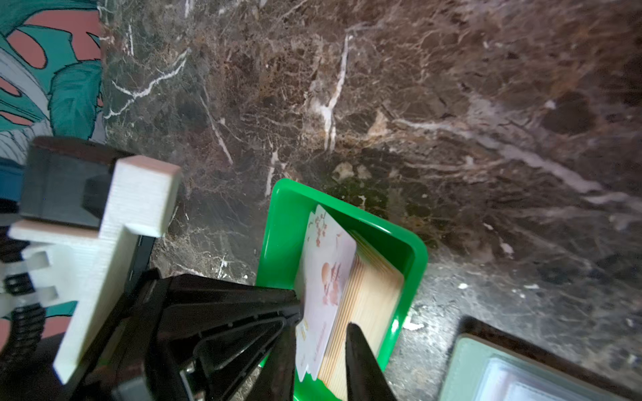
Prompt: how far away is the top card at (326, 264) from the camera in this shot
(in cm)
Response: 13.3

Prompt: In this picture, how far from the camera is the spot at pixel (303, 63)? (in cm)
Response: 17.1

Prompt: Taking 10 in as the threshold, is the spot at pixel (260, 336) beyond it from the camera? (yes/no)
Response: no

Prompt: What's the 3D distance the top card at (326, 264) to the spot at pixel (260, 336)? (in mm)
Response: 65

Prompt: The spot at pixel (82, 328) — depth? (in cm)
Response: 9.0

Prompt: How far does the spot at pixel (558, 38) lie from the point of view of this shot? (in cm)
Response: 9.9

